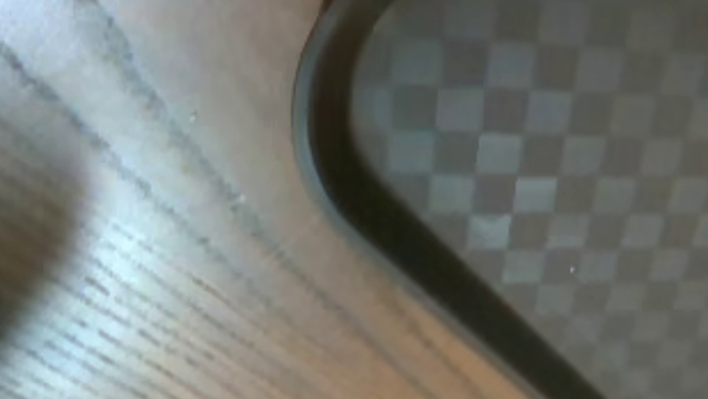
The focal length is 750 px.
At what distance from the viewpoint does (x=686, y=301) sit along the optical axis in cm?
23.7

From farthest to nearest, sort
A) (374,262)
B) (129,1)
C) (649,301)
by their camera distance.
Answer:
(649,301), (374,262), (129,1)

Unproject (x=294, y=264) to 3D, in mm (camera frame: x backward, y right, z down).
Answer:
(-221, -16, 19)

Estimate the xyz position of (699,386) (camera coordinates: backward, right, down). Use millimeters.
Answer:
(-256, 129, 69)

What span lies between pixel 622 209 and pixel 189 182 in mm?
124

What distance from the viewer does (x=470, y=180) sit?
0.211m

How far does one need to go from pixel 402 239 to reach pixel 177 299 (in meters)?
0.067

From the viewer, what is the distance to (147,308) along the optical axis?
22.4 cm

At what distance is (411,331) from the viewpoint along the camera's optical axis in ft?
0.772

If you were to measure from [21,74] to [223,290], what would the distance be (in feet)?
0.242

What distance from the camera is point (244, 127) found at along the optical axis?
0.201 m

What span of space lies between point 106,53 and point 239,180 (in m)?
0.043

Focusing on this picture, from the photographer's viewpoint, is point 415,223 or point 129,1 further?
point 415,223

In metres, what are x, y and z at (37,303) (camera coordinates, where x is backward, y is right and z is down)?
(-0.221, -0.086, 0.030)

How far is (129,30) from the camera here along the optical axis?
18.9 cm

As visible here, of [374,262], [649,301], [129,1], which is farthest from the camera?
[649,301]

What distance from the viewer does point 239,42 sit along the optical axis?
0.627 ft

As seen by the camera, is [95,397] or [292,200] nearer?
[292,200]

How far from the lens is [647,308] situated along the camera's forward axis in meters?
0.237

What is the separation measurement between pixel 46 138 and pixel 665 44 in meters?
0.160

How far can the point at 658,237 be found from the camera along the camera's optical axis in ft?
0.737

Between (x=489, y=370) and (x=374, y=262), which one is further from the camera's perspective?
(x=489, y=370)

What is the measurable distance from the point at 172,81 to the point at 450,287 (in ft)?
0.310
